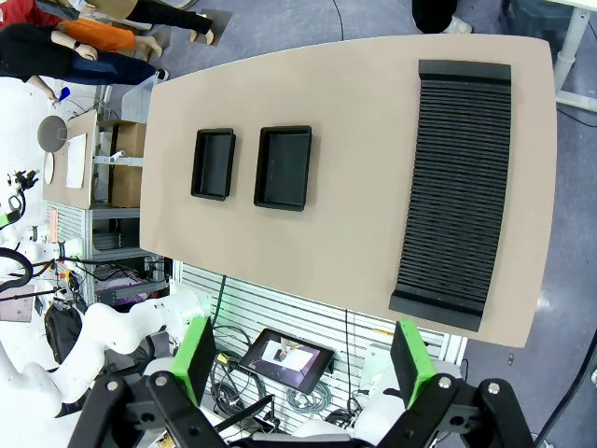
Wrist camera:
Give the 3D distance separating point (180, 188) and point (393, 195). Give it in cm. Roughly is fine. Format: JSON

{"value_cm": 65}

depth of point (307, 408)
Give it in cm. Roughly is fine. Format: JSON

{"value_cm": 93}

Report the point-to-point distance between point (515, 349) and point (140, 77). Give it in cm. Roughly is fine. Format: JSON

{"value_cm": 297}

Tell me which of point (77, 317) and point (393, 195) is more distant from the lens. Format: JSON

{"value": "point (77, 317)"}

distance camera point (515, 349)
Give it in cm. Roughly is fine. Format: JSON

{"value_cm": 126}

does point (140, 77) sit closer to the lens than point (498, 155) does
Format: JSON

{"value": false}

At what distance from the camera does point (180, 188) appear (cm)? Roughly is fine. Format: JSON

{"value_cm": 98}

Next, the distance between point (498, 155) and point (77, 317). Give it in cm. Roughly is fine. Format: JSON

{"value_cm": 224}

